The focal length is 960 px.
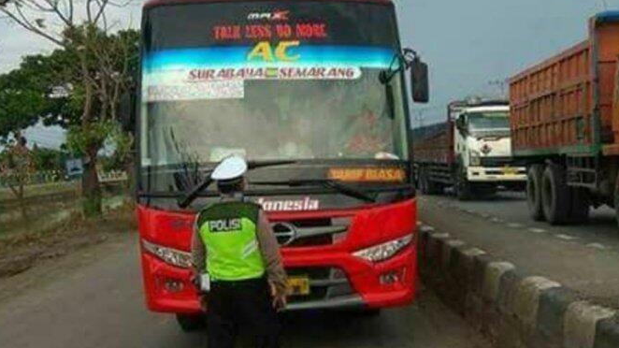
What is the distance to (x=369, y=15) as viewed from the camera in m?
8.10

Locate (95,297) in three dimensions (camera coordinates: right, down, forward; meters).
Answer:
(-2.58, 1.50, 11.57)

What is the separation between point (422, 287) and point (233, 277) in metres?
5.69

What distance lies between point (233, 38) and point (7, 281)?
7.68 meters

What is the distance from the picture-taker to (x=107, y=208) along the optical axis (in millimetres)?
31978

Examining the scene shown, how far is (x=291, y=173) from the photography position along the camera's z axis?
24.9ft

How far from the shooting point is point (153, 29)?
807 centimetres

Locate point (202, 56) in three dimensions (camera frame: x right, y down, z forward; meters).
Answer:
(-0.89, -0.97, 7.94)

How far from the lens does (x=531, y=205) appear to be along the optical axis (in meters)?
18.3

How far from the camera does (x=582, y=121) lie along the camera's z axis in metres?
14.3

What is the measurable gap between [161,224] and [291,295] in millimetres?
1156

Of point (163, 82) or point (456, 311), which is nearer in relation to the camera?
point (163, 82)

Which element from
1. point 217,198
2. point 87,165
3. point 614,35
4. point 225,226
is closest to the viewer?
point 225,226

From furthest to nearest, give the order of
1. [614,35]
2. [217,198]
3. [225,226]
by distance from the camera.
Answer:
1. [614,35]
2. [217,198]
3. [225,226]

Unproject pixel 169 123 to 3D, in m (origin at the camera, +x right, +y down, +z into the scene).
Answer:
(-1.14, -0.42, 7.84)

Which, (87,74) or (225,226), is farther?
(87,74)

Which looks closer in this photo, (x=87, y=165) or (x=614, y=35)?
(x=614, y=35)

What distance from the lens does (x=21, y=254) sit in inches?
720

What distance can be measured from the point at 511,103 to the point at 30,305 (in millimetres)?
11363

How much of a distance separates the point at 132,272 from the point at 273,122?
22.6 feet

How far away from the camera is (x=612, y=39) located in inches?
535

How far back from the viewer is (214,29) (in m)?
8.01

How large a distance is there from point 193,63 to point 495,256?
3.70 meters
